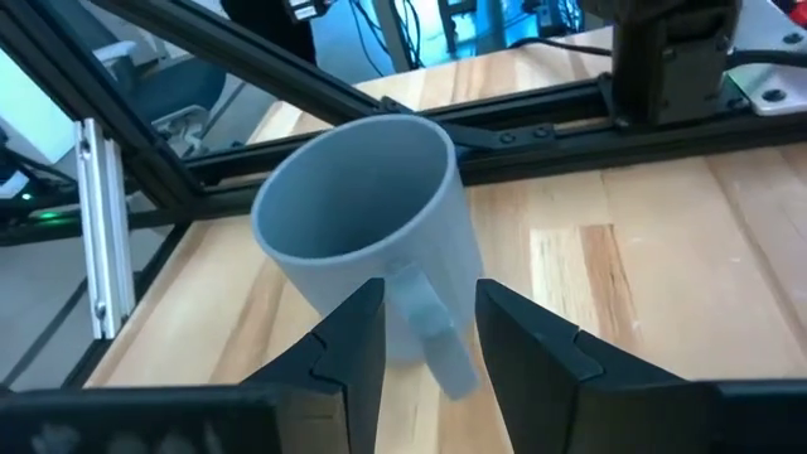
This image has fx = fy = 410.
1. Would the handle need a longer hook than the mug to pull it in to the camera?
no
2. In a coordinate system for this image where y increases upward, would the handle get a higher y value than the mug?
no
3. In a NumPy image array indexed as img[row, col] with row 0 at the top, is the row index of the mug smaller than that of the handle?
yes
